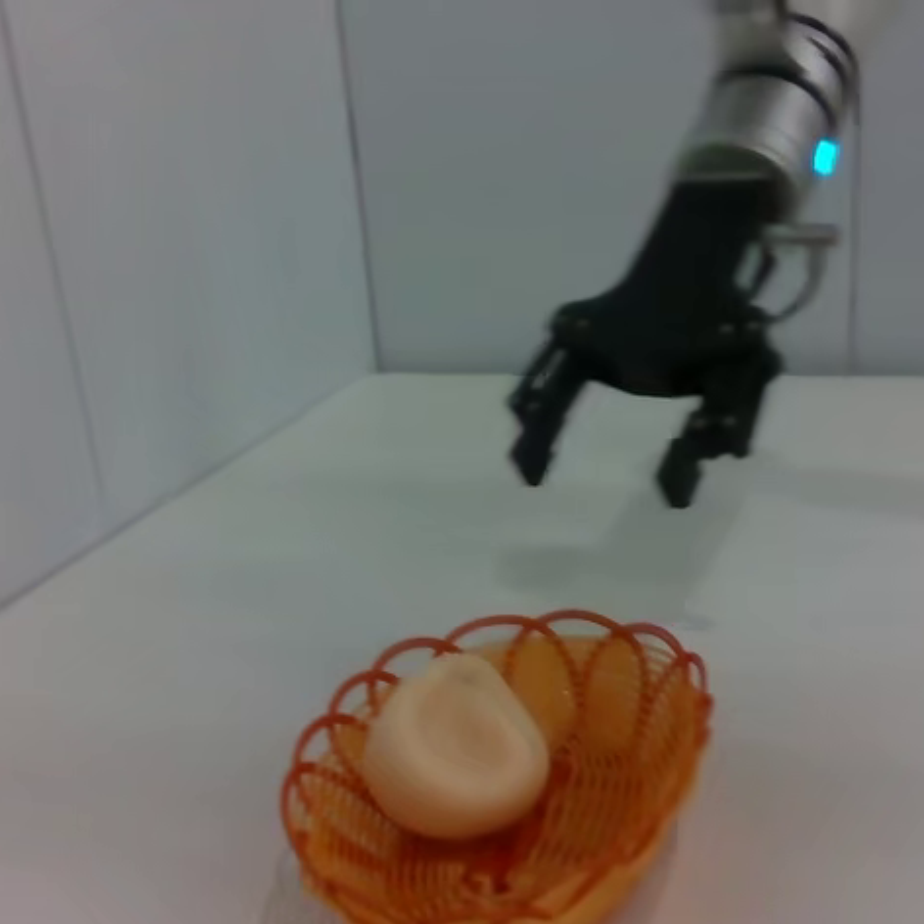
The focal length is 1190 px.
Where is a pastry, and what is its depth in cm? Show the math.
Pixel: (459, 744)
Edge pixels: (397, 685), (504, 825)
Span in pixels = sqrt((504 - 397)^2 + (825 - 685)^2) = 176 px
Real span: about 5.8 cm
Distance = focal length * real span / span in pixels = 1190 * 5.8 / 176 = 39.2 cm
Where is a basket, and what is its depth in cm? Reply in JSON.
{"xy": [656, 774], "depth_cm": 40.7}
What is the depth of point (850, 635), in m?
0.53
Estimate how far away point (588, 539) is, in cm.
65.4
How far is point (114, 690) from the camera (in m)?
0.54
